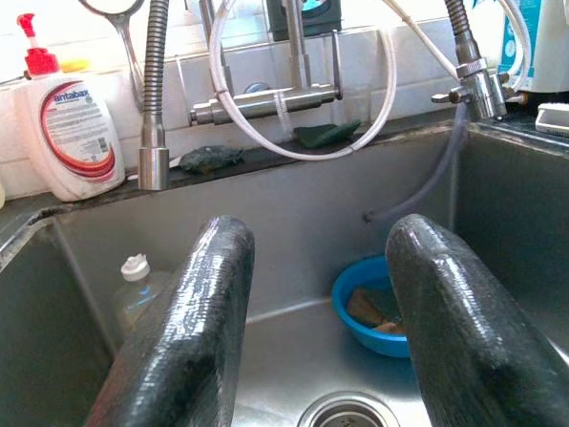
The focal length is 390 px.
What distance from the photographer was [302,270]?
0.53 meters

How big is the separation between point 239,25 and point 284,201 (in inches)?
8.93

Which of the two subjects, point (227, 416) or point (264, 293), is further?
point (264, 293)

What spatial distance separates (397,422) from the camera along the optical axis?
0.38m

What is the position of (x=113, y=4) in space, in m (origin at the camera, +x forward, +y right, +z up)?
(0.429, -0.192, 0.235)

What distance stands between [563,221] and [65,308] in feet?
1.70

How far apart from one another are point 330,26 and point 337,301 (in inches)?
13.75

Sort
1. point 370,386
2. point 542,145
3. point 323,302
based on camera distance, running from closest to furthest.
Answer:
1. point 542,145
2. point 370,386
3. point 323,302

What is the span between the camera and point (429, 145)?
0.50 metres

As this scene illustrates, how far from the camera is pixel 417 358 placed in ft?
0.28

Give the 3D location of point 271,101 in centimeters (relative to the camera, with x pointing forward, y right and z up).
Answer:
(44.2, -1.5, 13.0)

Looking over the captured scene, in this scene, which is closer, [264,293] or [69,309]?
[69,309]

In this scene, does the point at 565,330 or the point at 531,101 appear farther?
the point at 531,101

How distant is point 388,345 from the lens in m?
0.43

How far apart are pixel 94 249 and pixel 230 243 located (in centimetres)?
41.8

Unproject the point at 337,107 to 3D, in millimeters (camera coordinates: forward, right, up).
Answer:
(492, 69, 138)

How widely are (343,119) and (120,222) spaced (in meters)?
0.30

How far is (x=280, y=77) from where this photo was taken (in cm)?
48.3

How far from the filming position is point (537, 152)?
1.251 ft

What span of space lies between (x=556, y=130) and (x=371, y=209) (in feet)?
0.74

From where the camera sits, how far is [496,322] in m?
0.06

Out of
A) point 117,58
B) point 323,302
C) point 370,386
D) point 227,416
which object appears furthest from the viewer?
point 323,302

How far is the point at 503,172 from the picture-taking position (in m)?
0.43
